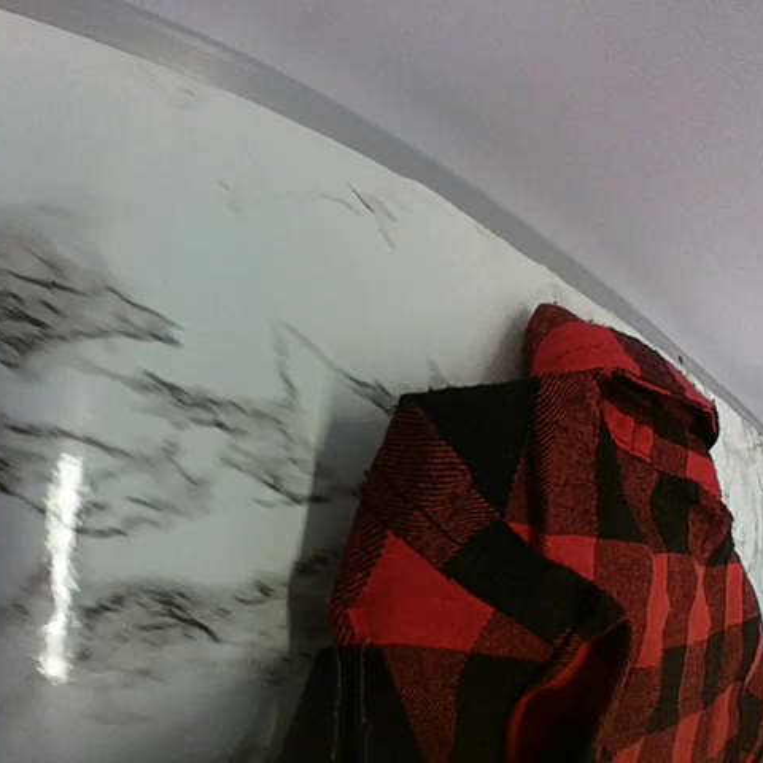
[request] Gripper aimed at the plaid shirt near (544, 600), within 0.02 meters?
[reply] no
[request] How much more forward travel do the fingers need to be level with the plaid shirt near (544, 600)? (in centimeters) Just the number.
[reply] 1.6
